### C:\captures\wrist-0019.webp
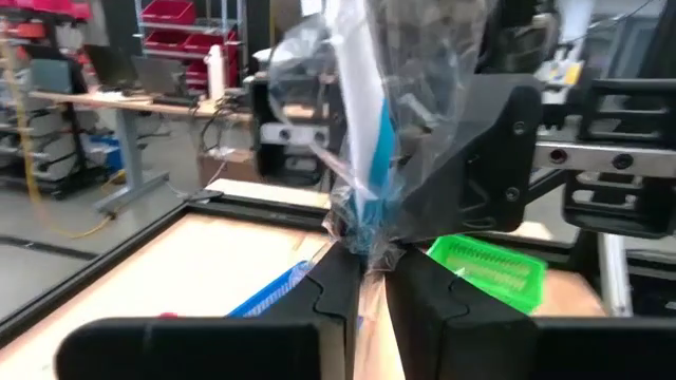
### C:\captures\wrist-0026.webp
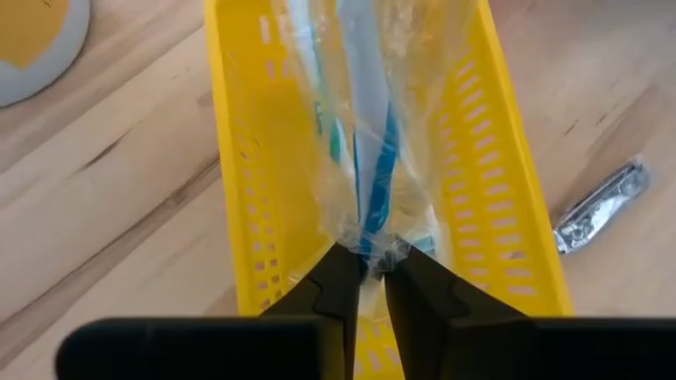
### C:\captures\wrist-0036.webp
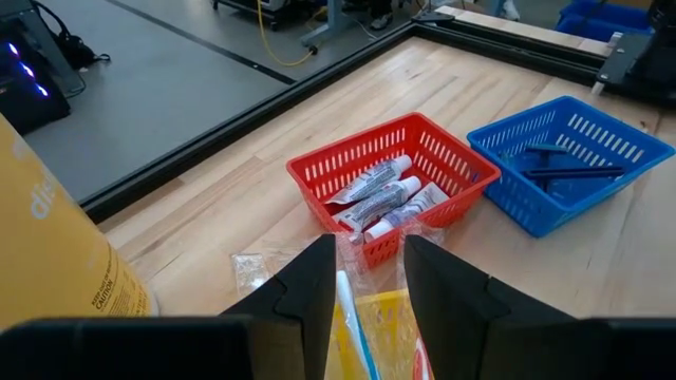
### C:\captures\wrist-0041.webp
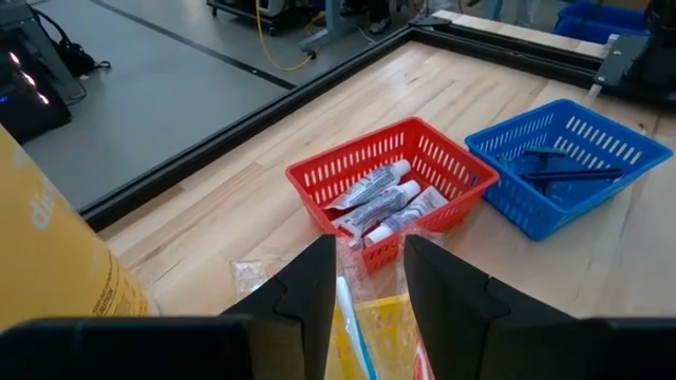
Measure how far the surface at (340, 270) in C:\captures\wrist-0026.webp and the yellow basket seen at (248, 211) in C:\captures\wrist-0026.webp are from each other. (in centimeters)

4.5

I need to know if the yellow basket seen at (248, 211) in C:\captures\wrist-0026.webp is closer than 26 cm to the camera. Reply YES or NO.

YES

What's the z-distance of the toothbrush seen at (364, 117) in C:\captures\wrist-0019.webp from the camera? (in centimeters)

8.9

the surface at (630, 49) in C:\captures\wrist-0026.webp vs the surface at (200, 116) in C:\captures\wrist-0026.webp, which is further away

surface at (630, 49) in C:\captures\wrist-0026.webp

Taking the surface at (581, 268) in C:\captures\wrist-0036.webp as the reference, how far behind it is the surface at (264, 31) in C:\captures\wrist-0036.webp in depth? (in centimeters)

244.4

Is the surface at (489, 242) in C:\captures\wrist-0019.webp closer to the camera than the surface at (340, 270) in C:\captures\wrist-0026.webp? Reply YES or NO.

NO

